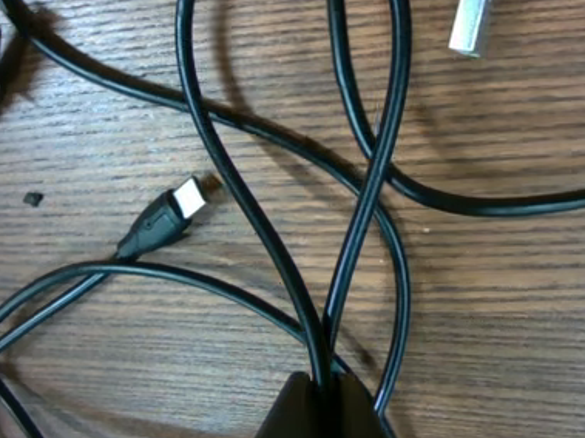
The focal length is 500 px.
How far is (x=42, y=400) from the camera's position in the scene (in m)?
0.16

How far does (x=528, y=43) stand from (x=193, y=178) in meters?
0.08

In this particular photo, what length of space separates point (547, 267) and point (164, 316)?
0.10 metres

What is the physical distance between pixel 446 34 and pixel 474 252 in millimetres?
47

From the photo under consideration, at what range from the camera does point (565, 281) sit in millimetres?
106

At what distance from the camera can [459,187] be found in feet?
0.35

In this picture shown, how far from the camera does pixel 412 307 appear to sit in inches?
4.61

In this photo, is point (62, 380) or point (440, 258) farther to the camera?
point (62, 380)

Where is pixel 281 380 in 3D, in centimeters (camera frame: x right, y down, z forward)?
(-0.3, 4.2, 13.2)

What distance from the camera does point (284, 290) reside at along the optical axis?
0.410 feet

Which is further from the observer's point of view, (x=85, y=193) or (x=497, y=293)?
(x=85, y=193)

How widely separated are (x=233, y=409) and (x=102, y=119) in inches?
3.29

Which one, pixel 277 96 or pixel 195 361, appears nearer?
pixel 277 96

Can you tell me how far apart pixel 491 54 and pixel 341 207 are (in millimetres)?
45

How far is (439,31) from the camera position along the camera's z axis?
0.10 meters

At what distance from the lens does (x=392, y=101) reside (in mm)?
94

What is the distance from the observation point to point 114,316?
14.1cm

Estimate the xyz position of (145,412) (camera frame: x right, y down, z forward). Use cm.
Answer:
(-4.2, 5.6, 14.7)

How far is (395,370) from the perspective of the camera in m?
0.12

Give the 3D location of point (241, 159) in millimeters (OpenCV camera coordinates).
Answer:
(-12, -14, 119)
